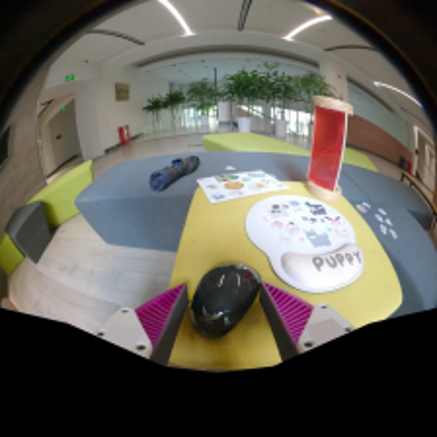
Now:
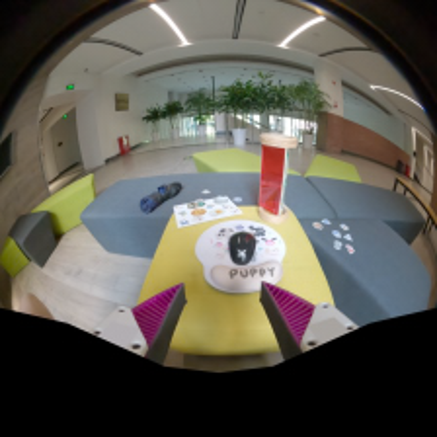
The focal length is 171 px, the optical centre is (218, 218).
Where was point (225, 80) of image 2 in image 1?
[228, 71]
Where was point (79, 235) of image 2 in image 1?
[75, 225]
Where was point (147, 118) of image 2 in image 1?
[147, 108]
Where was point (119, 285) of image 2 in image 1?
[122, 283]
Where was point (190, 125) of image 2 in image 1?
[191, 116]
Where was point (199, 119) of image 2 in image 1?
[202, 110]
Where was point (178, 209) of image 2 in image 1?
[205, 182]
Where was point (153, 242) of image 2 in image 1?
[163, 230]
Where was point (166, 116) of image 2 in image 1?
[168, 106]
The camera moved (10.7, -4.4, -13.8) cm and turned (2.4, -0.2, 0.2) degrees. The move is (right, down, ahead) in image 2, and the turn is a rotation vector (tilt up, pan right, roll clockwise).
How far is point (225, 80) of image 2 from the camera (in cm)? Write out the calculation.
In image 1: (228, 71)
Lens distortion: too large to triangulate
Depth ≈ 472.8 cm
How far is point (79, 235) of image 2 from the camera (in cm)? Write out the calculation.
In image 1: (75, 225)
Lens distortion: too large to triangulate
Depth ≈ 118.3 cm
